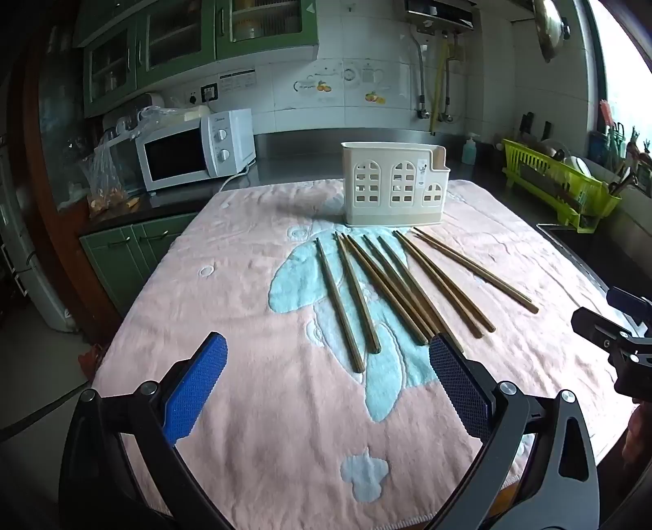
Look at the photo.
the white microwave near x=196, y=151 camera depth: 74.7 centimeters
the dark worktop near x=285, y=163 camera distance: 94.9 centimeters
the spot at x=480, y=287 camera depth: 29.9 centimeters
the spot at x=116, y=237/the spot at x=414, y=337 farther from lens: The spot at x=116, y=237
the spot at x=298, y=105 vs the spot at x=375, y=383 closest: The spot at x=375, y=383
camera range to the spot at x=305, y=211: 50.4 centimeters
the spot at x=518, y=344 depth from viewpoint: 21.6 centimeters
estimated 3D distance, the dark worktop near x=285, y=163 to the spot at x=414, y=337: 89.1 centimeters
